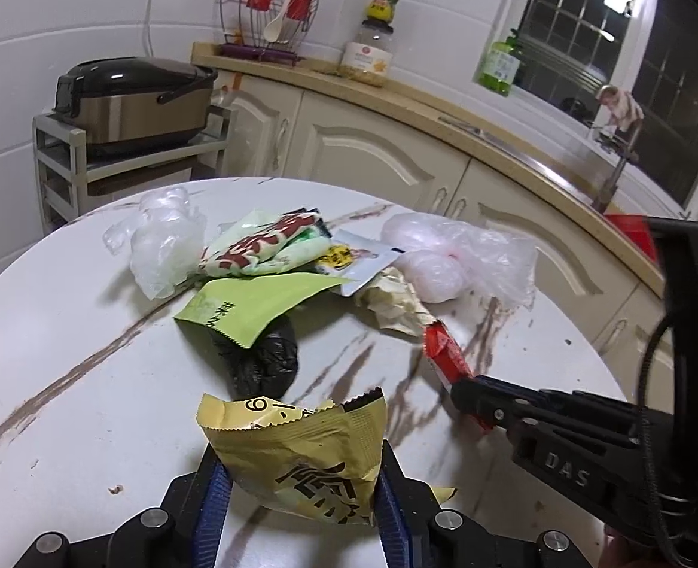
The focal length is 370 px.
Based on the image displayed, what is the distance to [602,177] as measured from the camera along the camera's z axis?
1123 millimetres

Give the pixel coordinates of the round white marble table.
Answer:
(58, 403)

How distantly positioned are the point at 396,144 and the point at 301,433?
0.903 m

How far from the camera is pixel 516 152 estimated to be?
112.8cm

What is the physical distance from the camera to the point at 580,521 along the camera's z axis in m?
0.194

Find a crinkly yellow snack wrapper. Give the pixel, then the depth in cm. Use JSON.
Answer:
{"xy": [298, 462], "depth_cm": 9.4}

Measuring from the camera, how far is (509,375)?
11.41 inches

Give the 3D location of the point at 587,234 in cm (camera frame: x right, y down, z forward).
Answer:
(52.4, -13.1, 74.6)

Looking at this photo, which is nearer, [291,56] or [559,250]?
[559,250]

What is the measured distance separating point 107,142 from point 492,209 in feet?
2.845

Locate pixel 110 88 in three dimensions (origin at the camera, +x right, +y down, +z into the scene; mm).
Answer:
(-479, -453, 658)

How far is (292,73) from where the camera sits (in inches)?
37.28

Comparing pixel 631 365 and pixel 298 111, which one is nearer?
pixel 631 365

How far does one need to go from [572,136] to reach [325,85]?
0.853 meters

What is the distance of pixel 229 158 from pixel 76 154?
20.70 inches

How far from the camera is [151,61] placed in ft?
2.357

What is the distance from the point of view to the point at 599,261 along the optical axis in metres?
0.748

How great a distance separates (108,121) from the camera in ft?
2.291
